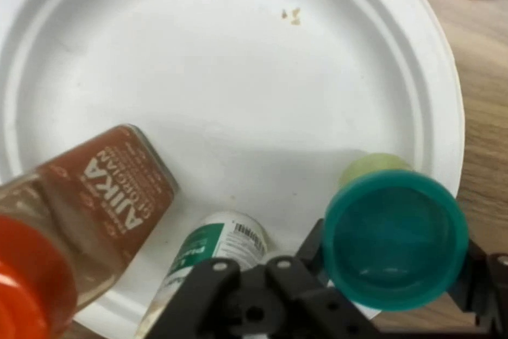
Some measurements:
The distance between the lens and the plate @ (274, 80) is 18.2 cm.
Edge to edge, the teal lid @ (394, 245) spans 5.3 cm.
From the teal lid @ (394, 245) to the plate @ (274, 80) it is 9.2 cm.
In this image, the depth of the teal lid @ (394, 245) is roughly 14.7 cm.
